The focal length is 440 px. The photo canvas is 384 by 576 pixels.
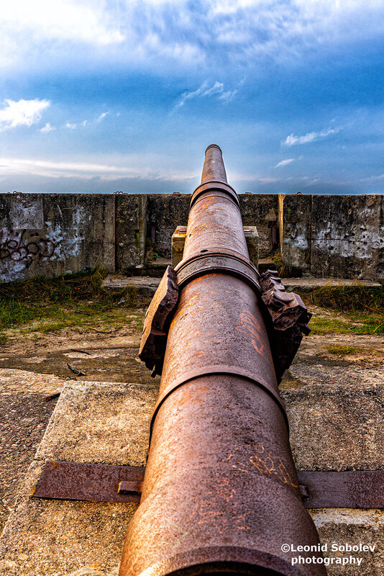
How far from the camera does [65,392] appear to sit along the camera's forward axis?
293 cm

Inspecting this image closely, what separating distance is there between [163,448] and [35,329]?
489 cm

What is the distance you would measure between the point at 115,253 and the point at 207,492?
281 inches

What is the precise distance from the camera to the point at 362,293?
23.9 feet

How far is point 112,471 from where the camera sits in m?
2.21

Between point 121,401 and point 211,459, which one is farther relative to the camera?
point 121,401

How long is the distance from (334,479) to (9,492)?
1634 mm

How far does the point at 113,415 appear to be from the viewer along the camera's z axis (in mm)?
2740

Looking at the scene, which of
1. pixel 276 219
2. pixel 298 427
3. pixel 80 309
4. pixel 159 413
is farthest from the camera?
pixel 276 219

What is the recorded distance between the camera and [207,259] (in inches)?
92.7

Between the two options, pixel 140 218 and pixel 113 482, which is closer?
pixel 113 482

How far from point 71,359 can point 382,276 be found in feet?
18.5

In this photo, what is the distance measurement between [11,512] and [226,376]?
4.38 feet

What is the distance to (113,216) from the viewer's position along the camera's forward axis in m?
7.93

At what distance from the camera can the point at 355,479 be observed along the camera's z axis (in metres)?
2.21

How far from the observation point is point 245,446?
125cm

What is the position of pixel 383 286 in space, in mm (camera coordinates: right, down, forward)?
(3183, -30, 7359)

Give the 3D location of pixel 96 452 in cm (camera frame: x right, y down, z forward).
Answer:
(-51, 88, 237)

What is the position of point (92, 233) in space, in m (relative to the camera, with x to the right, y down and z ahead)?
(-1.78, -0.97, 7.93)

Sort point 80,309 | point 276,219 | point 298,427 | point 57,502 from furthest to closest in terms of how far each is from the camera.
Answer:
point 276,219
point 80,309
point 298,427
point 57,502

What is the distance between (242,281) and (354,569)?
4.29 feet

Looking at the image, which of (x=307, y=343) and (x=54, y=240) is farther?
(x=54, y=240)

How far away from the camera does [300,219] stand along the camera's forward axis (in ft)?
26.1
